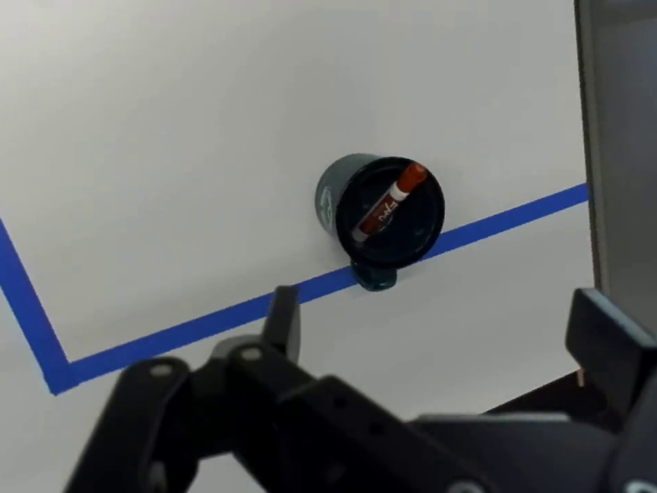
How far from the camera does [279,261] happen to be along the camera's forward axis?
0.521 m

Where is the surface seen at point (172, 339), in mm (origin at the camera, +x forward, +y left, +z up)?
(512, 158, -94)

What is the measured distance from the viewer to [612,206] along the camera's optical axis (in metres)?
1.543

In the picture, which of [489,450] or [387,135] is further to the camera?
[387,135]

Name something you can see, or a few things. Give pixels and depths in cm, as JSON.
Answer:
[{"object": "sharpie", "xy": [391, 201], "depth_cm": 44.8}]

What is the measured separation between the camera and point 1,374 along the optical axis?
1.555ft

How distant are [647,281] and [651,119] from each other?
0.506 m

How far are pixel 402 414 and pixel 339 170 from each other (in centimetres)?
32.9

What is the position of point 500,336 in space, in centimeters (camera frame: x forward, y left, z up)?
(63.4, -21.9, -11.5)

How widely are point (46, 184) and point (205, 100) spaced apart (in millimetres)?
156

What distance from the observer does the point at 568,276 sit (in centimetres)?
63.9

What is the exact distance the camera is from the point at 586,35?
1.411 m

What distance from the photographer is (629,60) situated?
1321 mm

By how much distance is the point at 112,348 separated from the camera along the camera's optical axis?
1.629ft

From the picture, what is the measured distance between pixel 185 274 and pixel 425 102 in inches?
11.81

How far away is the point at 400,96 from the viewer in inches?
20.08

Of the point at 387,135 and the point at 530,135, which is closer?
the point at 387,135
